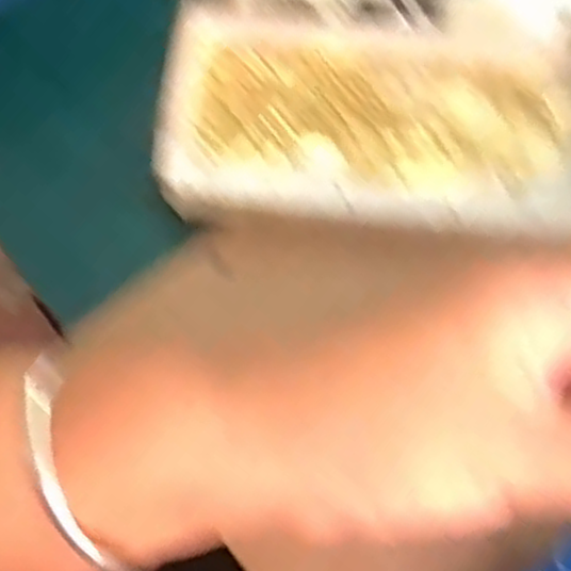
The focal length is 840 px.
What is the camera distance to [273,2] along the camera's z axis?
0.378m

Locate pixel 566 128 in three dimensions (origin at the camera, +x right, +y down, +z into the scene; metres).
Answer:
(0.119, -0.067, 0.353)

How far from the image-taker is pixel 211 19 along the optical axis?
0.373 metres

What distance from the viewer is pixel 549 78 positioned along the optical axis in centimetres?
36.3

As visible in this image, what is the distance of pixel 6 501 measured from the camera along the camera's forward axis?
0.686 feet

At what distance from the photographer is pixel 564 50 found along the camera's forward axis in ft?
1.200

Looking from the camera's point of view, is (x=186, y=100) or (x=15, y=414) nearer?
(x=15, y=414)

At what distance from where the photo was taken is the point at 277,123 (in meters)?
0.359

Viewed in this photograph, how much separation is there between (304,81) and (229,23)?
0.140 feet

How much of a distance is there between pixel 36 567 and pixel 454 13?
11.47 inches

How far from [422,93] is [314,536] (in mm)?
222

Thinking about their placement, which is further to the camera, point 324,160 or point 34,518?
point 324,160

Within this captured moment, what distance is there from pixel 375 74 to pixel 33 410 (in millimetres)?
230

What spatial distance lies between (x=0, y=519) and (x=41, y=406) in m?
0.030

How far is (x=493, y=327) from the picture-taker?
0.639ft

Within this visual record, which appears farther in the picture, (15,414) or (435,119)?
(435,119)

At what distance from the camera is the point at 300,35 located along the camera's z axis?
376mm

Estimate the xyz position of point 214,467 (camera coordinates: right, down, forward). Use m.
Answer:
(-0.017, 0.043, 0.200)

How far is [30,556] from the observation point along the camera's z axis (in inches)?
8.54

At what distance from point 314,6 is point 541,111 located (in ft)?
0.364

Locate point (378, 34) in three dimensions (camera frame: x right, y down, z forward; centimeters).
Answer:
(4.2, -11.3, 37.7)
